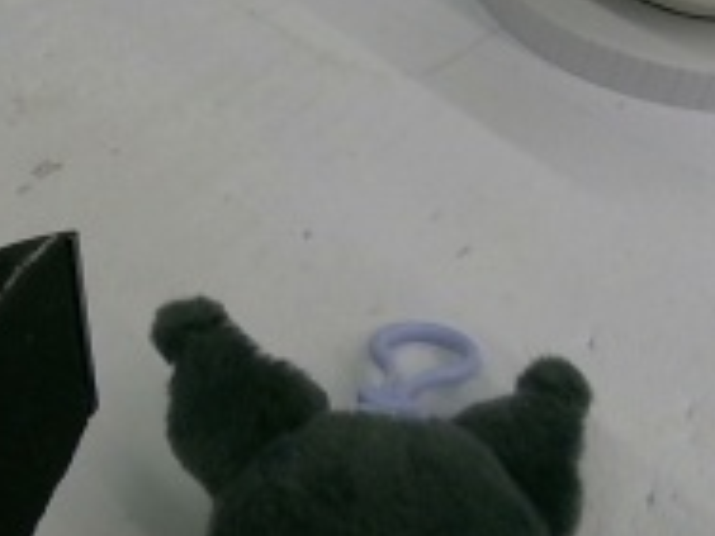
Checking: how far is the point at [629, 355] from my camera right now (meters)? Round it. Approx. 0.21 m.
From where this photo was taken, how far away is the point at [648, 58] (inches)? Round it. Approx. 11 in.
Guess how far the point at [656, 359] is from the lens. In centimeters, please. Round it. Approx. 21 cm.
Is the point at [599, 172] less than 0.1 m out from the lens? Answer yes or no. No.
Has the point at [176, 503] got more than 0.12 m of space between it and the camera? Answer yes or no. Yes.
